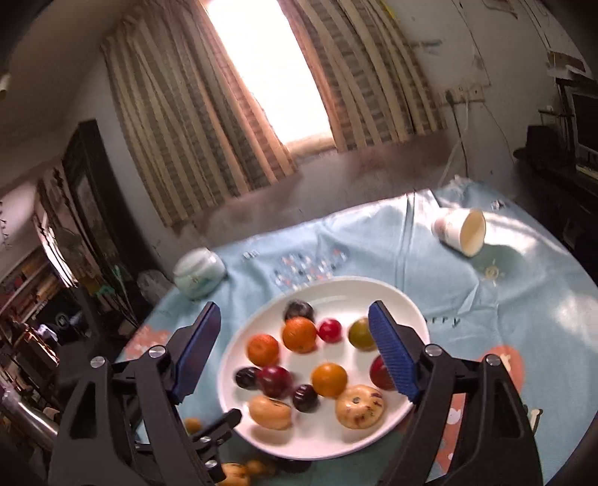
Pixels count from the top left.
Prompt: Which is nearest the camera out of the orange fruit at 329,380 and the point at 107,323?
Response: The orange fruit at 329,380

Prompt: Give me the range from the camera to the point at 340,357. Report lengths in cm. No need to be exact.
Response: 25 centimetres

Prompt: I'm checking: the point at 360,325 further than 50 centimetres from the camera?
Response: No

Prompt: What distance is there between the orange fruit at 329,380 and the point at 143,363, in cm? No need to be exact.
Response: 18 centimetres

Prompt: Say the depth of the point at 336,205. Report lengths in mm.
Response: 1064 millimetres

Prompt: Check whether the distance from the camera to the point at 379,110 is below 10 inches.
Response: No

